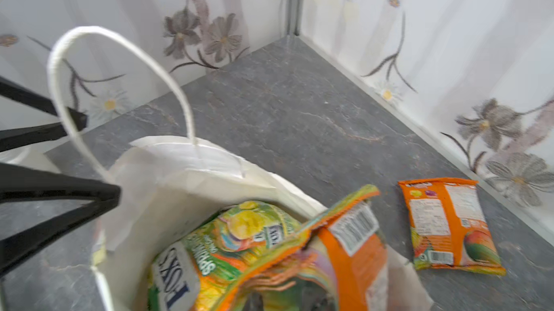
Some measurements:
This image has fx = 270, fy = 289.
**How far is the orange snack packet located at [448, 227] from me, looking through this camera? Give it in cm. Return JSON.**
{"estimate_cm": 42.8}

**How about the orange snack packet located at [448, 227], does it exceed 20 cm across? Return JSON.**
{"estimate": false}

